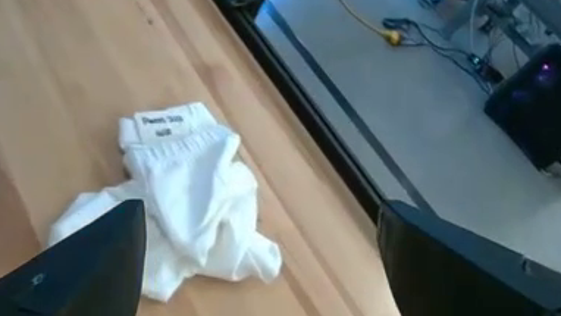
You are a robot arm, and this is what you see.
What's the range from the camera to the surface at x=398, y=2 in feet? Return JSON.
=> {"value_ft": 10.4}
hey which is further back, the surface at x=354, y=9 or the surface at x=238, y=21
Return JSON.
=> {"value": "surface at x=354, y=9"}
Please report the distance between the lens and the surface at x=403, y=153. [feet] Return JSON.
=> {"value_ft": 7.3}
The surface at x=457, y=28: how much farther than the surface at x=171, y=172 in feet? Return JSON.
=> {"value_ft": 9.2}
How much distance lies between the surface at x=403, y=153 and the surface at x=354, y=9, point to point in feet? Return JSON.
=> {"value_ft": 3.5}
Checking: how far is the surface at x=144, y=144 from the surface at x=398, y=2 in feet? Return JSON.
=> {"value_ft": 10.0}
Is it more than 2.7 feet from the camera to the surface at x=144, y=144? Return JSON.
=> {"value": false}
